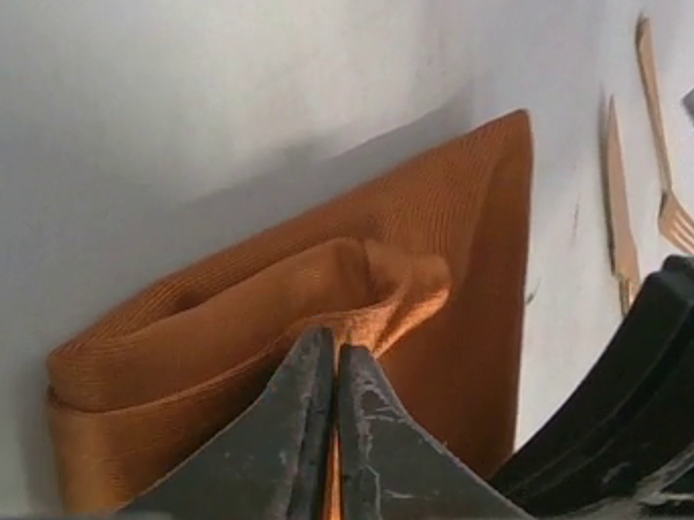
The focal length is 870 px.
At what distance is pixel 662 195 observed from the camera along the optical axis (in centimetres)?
47.6

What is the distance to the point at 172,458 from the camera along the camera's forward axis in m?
0.132

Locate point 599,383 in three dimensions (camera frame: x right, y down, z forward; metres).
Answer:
(0.065, 0.031, 0.222)

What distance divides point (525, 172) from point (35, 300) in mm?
141

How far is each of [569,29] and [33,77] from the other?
0.217m

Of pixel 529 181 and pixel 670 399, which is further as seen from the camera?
pixel 529 181

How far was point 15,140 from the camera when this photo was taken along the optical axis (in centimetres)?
11.1

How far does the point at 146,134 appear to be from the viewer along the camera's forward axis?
0.131 m

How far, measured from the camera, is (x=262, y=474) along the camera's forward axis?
0.285ft

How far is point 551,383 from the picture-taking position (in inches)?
14.52

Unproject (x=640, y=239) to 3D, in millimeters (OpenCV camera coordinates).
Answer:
(152, -10, 450)

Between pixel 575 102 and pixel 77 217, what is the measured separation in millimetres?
228

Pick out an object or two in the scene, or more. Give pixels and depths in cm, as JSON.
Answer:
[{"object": "fork", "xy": [658, 122], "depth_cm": 41.6}]

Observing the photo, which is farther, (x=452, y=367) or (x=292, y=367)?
(x=452, y=367)

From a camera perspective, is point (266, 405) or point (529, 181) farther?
point (529, 181)

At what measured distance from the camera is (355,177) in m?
0.187

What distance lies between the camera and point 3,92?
10.8 centimetres

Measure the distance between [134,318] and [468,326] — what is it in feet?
0.369
